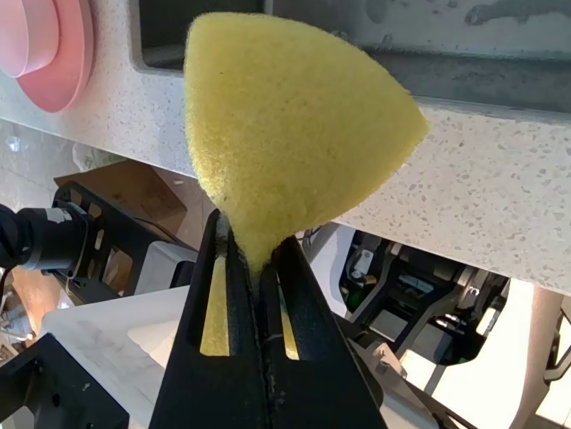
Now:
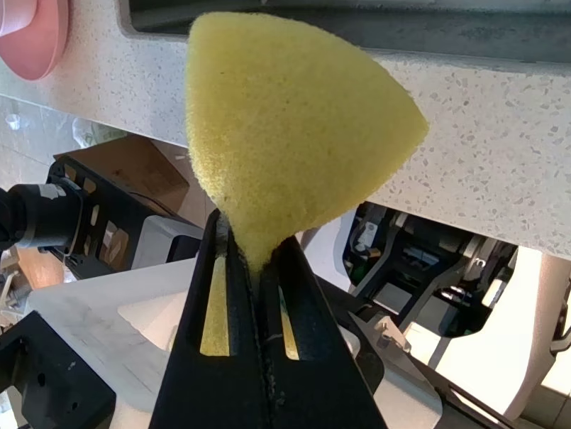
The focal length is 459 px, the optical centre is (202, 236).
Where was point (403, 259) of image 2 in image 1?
[399, 286]
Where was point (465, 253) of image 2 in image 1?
[459, 281]
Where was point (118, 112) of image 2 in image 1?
[127, 142]
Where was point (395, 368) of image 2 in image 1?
[393, 394]
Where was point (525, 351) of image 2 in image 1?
[519, 381]
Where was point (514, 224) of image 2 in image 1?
[507, 257]
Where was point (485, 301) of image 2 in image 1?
[479, 329]
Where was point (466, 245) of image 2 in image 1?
[460, 274]
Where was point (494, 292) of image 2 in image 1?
[487, 321]
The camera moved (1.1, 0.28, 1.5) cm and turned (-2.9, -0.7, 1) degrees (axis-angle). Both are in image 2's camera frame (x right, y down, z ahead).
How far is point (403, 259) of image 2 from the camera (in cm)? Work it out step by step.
Same point in image 1: (399, 286)
Lens distortion: small
With the camera's turn undone = (399, 286) rotated by (2.9, 0.7, -1) degrees = (406, 259)
Disparity in x = 406 − 403 = 3 px, too small to triangulate
Estimated depth ≈ 100.6 cm
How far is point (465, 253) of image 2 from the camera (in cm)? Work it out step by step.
Same point in image 1: (459, 281)
Lens distortion: small
With the camera's turn undone = (459, 281) rotated by (2.9, 0.7, -1) degrees = (466, 253)
Disparity in x = 466 − 465 = 1 px, too small to triangulate
Estimated depth ≈ 96.3 cm
